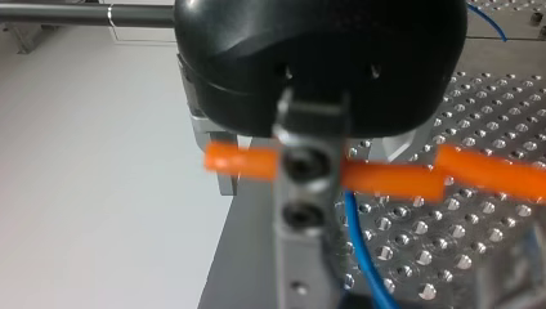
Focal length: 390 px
Input: Please tell me the depth of the point at <141, 35> as seen from the camera. Measure in metres. Format: JSON
Output: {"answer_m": 1.78}
Input: Depth reading at the point at <25, 86>? Measure in metres. Format: JSON
Output: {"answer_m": 1.52}
Input: Depth estimate for the point at <430, 240>, please. Measure in metres. Format: JSON
Output: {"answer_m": 0.22}
Input: Say the depth of the point at <489, 58>. Measure in metres. Format: JSON
Output: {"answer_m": 0.35}
Input: Say whether the point at <397, 202> sits closer to the lens than the point at <81, 68> does. Format: JSON
Output: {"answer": true}
